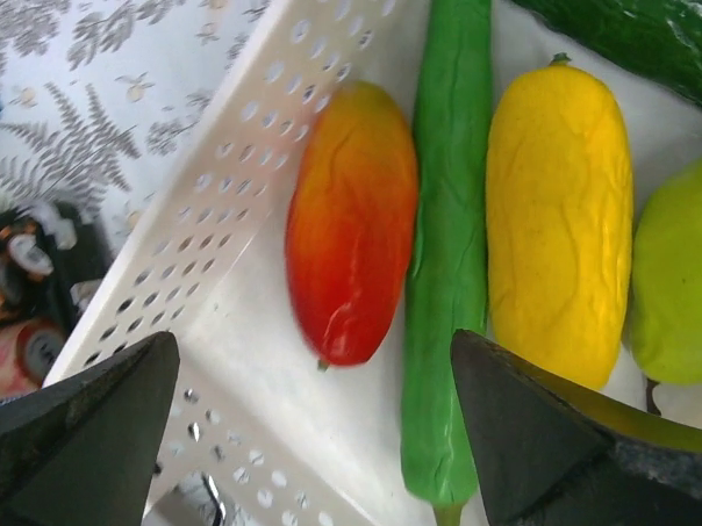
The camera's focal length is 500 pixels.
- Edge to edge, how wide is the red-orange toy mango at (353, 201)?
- roughly 1.9 inches
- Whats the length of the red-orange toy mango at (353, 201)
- Best guess, 4.3 inches.
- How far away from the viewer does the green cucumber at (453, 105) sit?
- The green cucumber at (453, 105) sits about 7.6 inches away.
